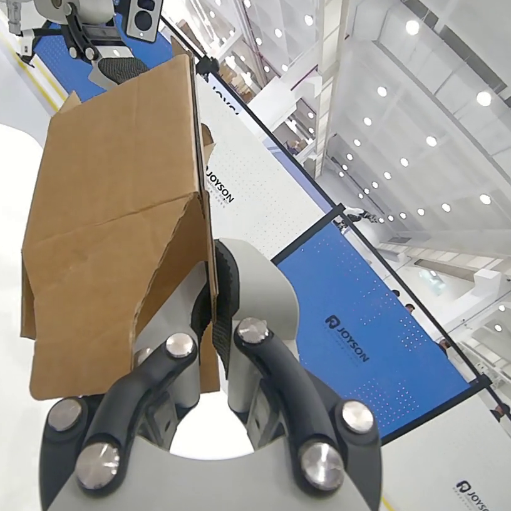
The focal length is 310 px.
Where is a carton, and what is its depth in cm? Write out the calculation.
Pixel: (114, 197)
Endpoints: (26, 226), (208, 227)
Apparent size = √((208 − 26)² + (227 − 226)²) = 182 px
True size ≈ 6.9 cm
Depth = focal length × true size / apparent size = 310 × 6.9 / 182 = 11.8 cm
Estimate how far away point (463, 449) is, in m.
1.88
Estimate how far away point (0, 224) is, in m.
0.44
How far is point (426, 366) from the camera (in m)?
1.78
